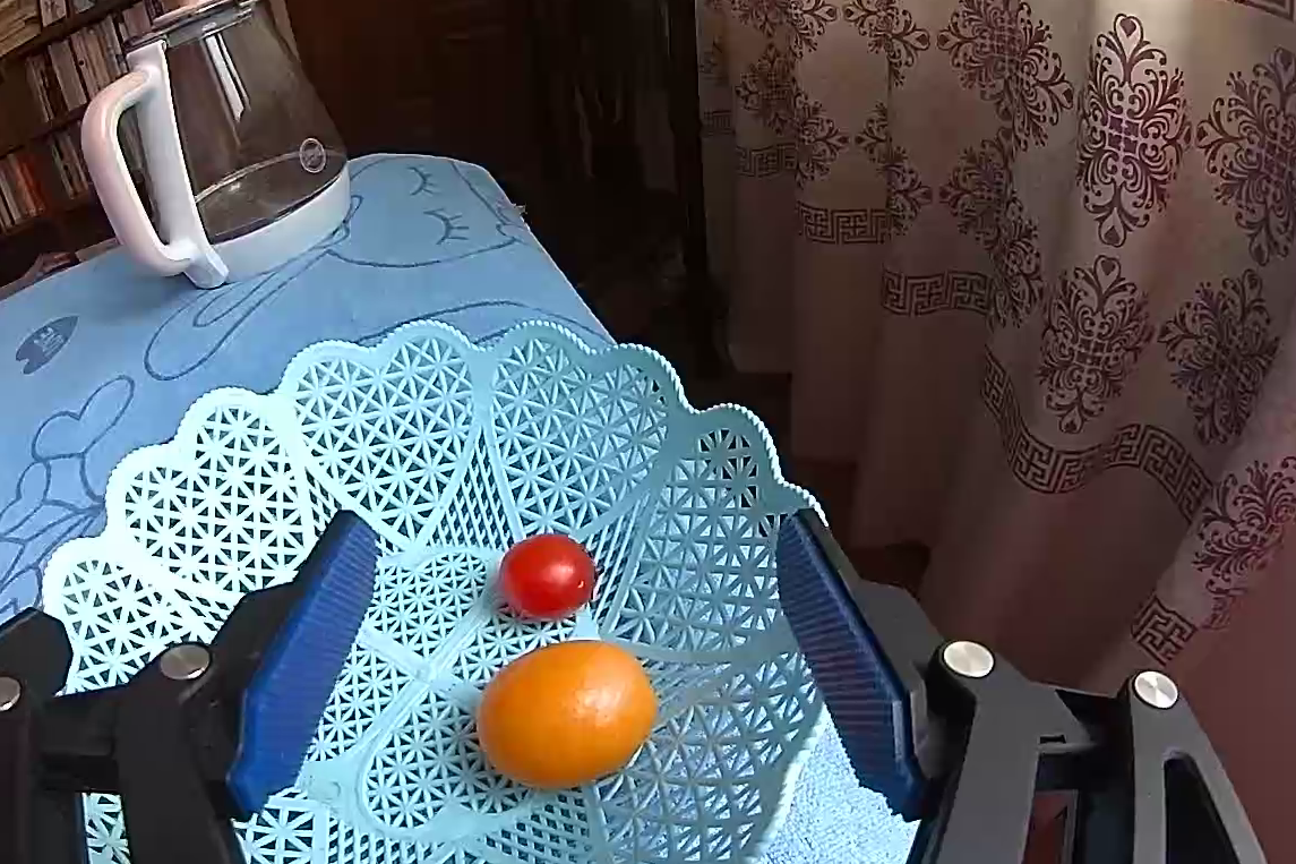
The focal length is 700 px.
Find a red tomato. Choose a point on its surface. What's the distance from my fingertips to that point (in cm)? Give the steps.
Where the fingertips would meet: pixel (575, 534), depth ≈ 12.9 cm
Red tomato: pixel (549, 574), depth ≈ 19.1 cm
Forward = object depth - fingertip depth = 19.1 - 12.9 = 6.2 cm
Right of the fingertips ≈ -0.7 cm
Down from the fingertips ≈ 3.0 cm
Total distance = sqrt(forward^2 + right^2 + down^2) = sqrt(6.2^2 + (-0.7)^2 + 3.0^2) = 6.9 cm
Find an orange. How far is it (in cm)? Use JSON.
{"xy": [567, 712], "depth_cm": 14.3}
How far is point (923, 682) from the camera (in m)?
0.068
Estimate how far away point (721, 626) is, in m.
0.169
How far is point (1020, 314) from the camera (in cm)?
49.5
